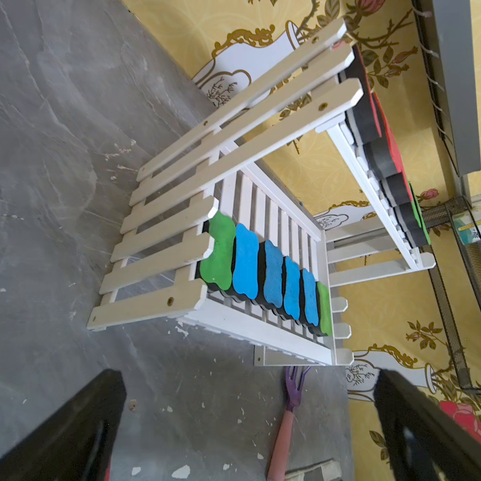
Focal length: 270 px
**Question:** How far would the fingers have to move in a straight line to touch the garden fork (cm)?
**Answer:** 44.5 cm

